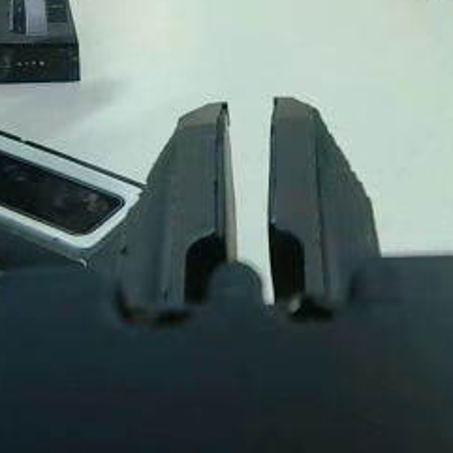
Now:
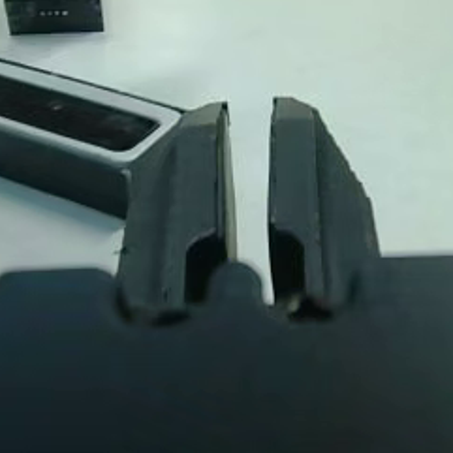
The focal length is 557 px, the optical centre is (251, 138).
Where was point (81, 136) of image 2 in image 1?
[43, 214]
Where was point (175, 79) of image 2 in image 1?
[149, 143]
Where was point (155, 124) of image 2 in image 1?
[120, 203]
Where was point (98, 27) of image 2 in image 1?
[74, 77]
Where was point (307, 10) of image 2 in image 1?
[286, 71]
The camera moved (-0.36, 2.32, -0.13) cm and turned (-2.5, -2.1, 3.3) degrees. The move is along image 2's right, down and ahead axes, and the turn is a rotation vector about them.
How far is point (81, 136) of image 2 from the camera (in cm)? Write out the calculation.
Same point in image 1: (43, 214)
Lens distortion: small
With the camera's turn undone = (43, 214) rotated by (2.5, 2.1, -3.3) degrees = (71, 200)
Parallax in y = 200 - 136 = 64 px
Pixels from centre = 200 - 138 = 62 px
Depth = (focal length * move down - pixels from centre * move ahead) / parallax = (557 * 2.32 - 62 * (-0.13)) / 64 = (1292.24 - (-8.06)) / 64 = 1300.3 / 64 = 20.3 cm
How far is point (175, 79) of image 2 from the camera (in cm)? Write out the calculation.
Same point in image 1: (149, 143)
Lens distortion: small
With the camera's turn undone = (149, 143) rotated by (2.5, 2.1, -3.3) degrees = (170, 124)
Parallax in y = 124 - 79 = 45 px
Pixels from centre = 124 - 138 = -14 px
Depth = (focal length * move down - pixels from centre * move ahead) / parallax = (557 * 2.32 - (-14) * (-0.13)) / 45 = (1292.24 - 1.82) / 45 = 1290.42 / 45 = 28.7 cm
